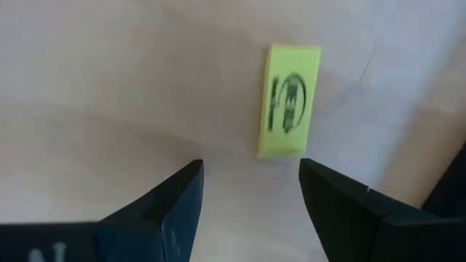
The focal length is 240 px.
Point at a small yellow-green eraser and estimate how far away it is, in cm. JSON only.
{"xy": [292, 66], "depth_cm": 9.8}
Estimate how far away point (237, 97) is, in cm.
10.3
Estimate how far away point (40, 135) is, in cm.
9.8
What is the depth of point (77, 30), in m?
0.087
